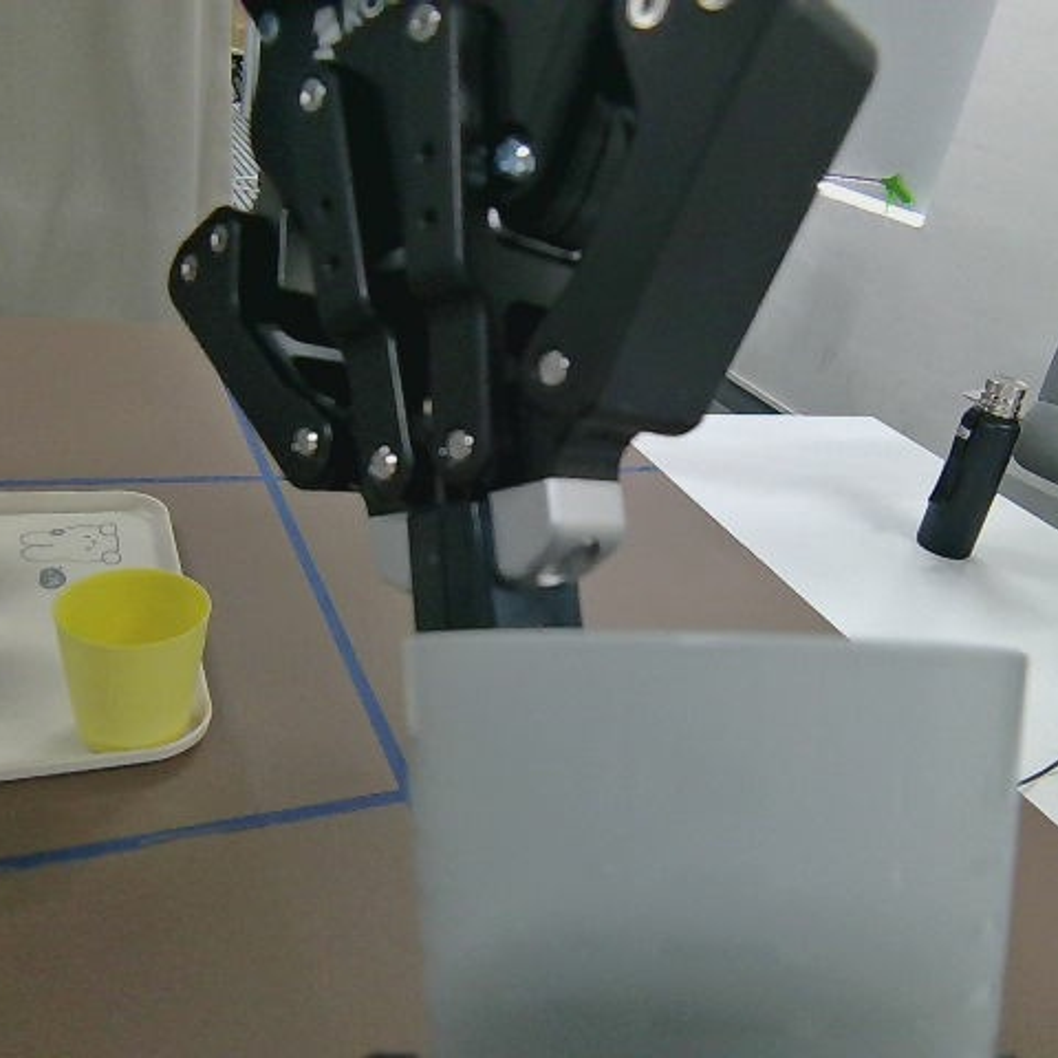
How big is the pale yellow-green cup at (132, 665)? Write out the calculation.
True span ≈ 9.8 cm
Opposite edges: (132, 569), (132, 748)
Span in pixels = 748 − 569 = 179 px
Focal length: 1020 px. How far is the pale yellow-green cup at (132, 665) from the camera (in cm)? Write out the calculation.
Distance = focal length × true span ÷ span in pixels = 1020 × 9.8 ÷ 179 = 55.8 cm
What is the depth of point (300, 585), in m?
0.75
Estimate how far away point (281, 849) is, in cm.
52.5
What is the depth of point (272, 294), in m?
0.19
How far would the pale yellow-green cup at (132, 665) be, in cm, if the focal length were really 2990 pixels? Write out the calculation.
Distance = focal length × true span ÷ span in pixels = 2990 × 9.8 ÷ 179 = 163.7 cm
